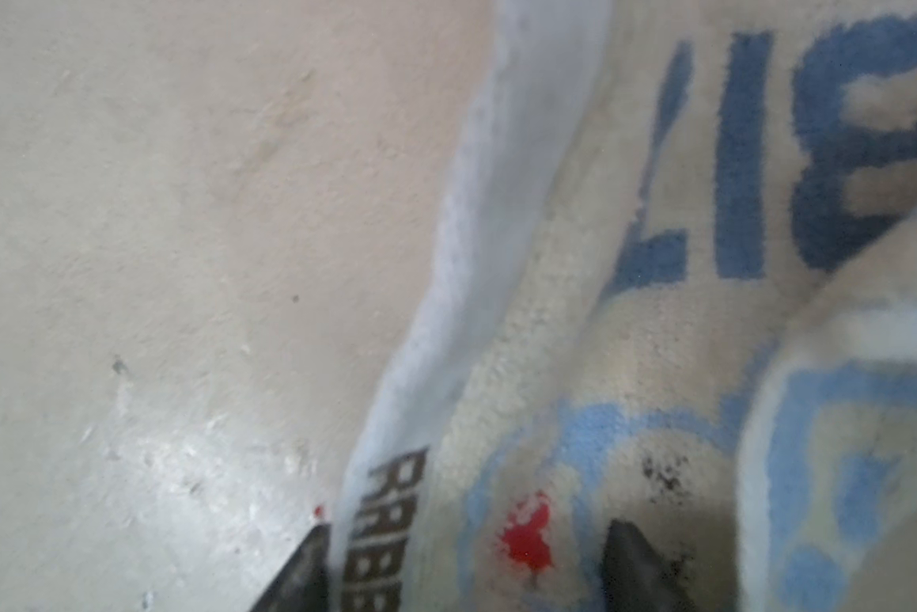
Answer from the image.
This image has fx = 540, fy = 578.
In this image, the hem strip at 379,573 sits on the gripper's left.
